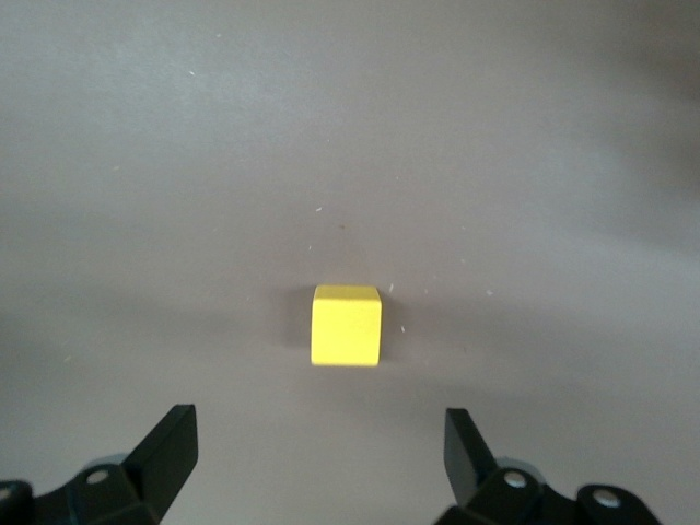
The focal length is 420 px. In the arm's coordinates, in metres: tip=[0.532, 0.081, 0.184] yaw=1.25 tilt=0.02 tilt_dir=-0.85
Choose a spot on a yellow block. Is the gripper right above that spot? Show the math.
Yellow block: at (346, 312)
Going straight down, the gripper lands at: (338, 321)
Gap right in the picture ≈ 0.006 m
Gap up in the picture ≈ 0.006 m
Picture right, in the arm's axes = (cos(yaw), sin(yaw)) = (cos(1.25), sin(1.25)) = (0.315, 0.949)
Picture up, in the arm's axes = (-sin(yaw), cos(yaw)) = (-0.949, 0.315)
Move = gap right · picture right + gap up · picture up = 0.006 · (0.315, 0.949) + 0.006 · (-0.949, 0.315) = (-0.004, 0.008) m
Target = tip + move = (0.532, 0.081) + (-0.004, 0.008) = (0.528, 0.089) m
Distance to move = √((-0.004)² + 0.008²) = 0.009 m
Lined up (within 0.02 m)? 0.009 < 0.02, so yes
